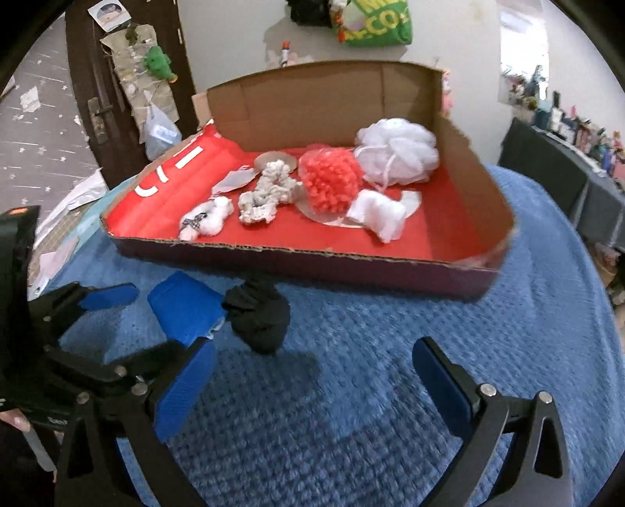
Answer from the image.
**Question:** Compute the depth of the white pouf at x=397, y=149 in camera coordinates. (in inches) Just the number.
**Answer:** 8.1

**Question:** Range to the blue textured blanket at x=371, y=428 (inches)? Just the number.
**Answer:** 3.9

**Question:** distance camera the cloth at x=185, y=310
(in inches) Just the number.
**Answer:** 5.9

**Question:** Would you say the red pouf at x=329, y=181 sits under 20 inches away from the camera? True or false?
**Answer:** true

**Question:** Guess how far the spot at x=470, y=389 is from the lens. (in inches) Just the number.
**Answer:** 2.4

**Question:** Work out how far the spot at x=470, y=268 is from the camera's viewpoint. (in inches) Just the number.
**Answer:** 4.2

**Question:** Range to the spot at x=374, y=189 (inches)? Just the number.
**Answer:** 9.4

